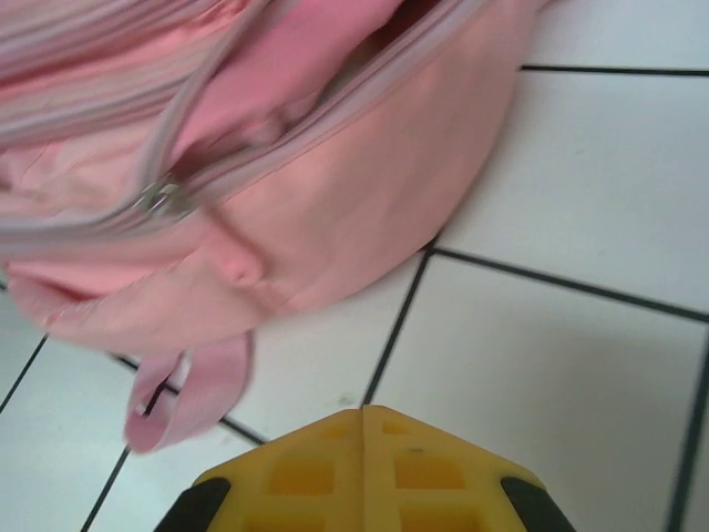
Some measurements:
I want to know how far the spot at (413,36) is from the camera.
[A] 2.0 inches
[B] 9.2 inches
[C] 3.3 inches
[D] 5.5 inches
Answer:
[D]
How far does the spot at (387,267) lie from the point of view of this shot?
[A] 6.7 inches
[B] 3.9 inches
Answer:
[A]
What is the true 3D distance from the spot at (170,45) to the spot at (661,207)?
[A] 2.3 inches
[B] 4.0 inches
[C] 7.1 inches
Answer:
[C]
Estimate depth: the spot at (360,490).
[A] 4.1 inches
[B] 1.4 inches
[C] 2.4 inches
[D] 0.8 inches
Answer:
[C]
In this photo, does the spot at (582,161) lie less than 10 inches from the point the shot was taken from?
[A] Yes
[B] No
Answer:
[A]
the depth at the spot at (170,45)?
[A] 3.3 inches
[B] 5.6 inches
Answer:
[B]
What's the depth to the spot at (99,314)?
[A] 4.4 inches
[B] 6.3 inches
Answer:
[B]
